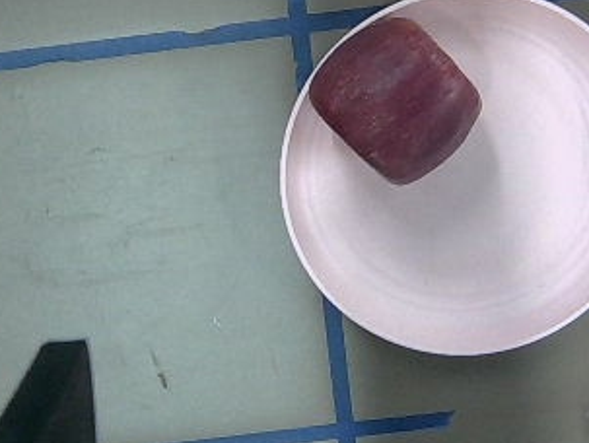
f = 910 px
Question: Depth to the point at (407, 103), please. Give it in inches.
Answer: 16.3 inches

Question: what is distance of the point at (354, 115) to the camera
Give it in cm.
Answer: 41.7 centimeters

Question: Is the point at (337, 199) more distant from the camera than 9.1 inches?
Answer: Yes

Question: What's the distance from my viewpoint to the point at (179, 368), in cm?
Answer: 53.4 centimeters

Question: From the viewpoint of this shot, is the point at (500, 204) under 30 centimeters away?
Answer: No

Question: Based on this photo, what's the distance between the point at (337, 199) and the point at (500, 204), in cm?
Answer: 9.1 centimeters

